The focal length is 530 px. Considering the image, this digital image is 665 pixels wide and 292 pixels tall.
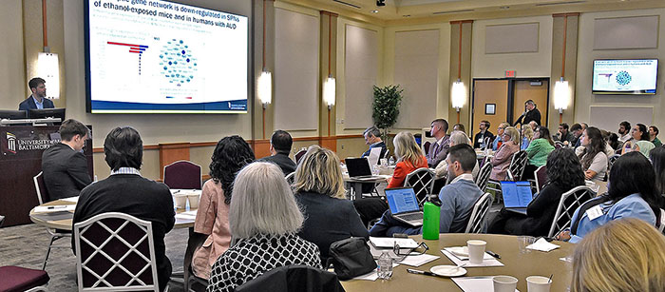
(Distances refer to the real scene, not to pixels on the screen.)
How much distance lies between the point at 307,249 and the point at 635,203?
6.40 ft

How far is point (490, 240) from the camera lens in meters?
3.07

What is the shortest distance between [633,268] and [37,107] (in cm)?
735

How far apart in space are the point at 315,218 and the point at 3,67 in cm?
592

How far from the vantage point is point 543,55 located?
12.3 m

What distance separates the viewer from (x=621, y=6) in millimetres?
11352

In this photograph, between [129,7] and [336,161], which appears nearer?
[336,161]

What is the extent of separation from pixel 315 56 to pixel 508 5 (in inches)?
174

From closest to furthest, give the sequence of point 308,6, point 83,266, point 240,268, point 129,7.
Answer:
point 240,268 → point 83,266 → point 129,7 → point 308,6

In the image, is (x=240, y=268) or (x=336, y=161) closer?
(x=240, y=268)

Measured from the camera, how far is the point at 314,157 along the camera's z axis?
310 centimetres

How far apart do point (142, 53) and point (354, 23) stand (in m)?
6.09

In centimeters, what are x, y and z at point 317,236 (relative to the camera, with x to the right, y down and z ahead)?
(-8, 49, 291)

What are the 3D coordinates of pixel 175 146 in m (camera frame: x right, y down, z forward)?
(-2.65, 0.00, 9.00)

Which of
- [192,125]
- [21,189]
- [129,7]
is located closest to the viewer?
[21,189]

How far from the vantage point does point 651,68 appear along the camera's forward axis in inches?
439

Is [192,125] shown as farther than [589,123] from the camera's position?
No

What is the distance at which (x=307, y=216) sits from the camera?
9.61 feet

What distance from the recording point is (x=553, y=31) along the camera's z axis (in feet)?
39.8

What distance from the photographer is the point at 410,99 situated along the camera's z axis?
13.9 meters

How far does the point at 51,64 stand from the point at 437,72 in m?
8.99

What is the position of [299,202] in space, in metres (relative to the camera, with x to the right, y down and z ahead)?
(-0.18, 0.31, 3.00)

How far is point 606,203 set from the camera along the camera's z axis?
316 centimetres
